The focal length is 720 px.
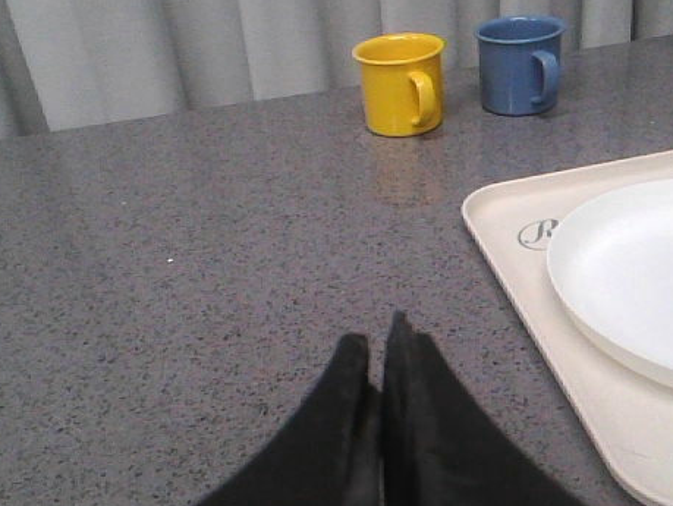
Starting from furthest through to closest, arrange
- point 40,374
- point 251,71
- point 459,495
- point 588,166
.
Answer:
point 251,71
point 588,166
point 40,374
point 459,495

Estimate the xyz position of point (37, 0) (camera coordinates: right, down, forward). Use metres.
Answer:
(-0.264, -0.224, 0.655)

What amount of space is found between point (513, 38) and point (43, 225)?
415mm

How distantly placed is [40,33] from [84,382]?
41.3 cm

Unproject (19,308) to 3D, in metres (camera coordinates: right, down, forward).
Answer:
(-0.189, 0.033, 0.453)

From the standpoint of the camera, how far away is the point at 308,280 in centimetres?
43.6

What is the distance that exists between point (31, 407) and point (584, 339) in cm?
27.7

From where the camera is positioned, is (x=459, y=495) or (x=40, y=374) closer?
(x=459, y=495)

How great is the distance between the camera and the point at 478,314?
1.261ft

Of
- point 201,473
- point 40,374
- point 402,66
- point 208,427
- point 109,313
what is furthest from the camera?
point 402,66

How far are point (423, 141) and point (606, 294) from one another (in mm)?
250

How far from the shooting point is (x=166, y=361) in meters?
0.390

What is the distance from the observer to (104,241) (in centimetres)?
51.4

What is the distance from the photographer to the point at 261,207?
0.527 metres

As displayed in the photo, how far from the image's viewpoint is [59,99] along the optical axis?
0.704 metres

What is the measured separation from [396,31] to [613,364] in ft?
1.522

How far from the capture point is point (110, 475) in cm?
32.8

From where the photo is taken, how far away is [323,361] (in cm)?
37.1

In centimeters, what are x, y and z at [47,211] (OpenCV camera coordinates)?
(-21.8, -3.2, 56.5)

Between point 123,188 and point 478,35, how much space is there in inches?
12.64

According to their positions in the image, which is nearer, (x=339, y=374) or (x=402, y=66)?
(x=339, y=374)

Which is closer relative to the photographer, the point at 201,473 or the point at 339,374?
the point at 339,374

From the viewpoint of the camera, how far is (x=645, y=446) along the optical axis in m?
0.295
